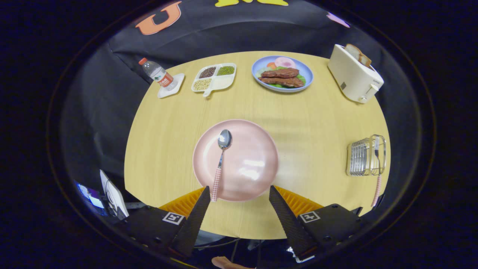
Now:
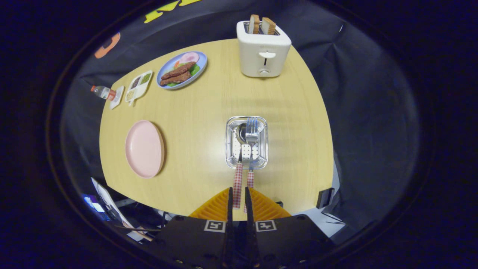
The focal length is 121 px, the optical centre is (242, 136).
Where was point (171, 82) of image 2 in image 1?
[278, 83]
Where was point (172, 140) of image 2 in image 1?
[285, 152]
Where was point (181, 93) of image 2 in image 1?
[290, 98]
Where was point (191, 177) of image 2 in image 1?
[302, 195]
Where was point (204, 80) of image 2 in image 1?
[312, 91]
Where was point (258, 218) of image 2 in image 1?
on the gripper
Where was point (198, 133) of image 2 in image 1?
[318, 146]
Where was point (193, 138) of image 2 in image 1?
[312, 151]
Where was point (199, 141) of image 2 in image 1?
[319, 155]
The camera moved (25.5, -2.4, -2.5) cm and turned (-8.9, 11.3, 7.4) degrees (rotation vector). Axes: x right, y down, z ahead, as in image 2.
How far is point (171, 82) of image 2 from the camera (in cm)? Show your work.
Match in image 1: (278, 83)
Lens distortion: too large to triangulate
Estimated depth ≈ 31.0 cm
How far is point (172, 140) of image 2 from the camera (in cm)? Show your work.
Match in image 1: (285, 152)
Lens distortion: too large to triangulate
Estimated depth ≈ 31.4 cm
